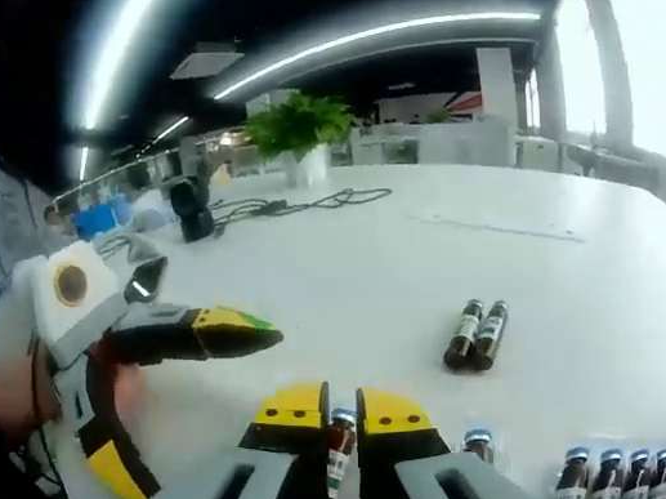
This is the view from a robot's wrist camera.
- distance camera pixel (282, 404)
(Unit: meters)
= 0.075
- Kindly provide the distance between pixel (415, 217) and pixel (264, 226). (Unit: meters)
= 0.301
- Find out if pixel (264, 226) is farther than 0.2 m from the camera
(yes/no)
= Yes
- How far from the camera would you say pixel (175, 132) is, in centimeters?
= 498.9
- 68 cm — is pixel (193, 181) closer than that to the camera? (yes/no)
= Yes
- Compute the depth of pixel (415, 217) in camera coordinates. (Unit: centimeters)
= 45.2
